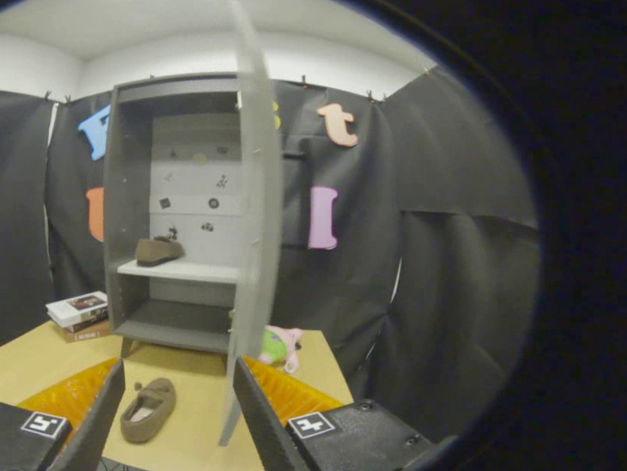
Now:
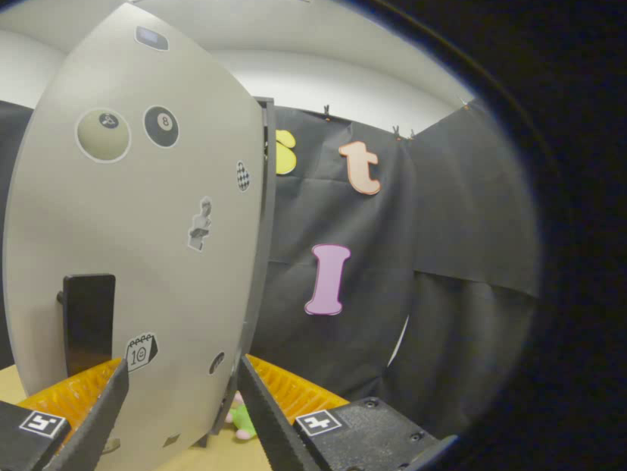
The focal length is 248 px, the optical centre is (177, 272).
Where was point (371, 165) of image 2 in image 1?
[347, 122]
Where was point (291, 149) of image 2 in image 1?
[275, 112]
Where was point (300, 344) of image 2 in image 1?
[304, 280]
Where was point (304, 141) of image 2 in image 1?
[285, 105]
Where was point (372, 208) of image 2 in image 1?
[353, 157]
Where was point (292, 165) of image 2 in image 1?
[278, 125]
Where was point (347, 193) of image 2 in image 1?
[328, 145]
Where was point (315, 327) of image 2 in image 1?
[315, 263]
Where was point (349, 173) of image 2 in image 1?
[328, 129]
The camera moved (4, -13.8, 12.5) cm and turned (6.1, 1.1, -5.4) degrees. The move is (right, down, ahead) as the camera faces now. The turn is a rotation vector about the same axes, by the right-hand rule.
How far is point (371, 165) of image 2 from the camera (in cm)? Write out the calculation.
In image 1: (347, 122)
Lens distortion: too large to triangulate
Estimated depth ~ 73.1 cm
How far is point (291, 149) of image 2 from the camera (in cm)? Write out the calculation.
In image 1: (275, 112)
Lens distortion: too large to triangulate
Estimated depth ~ 84.2 cm
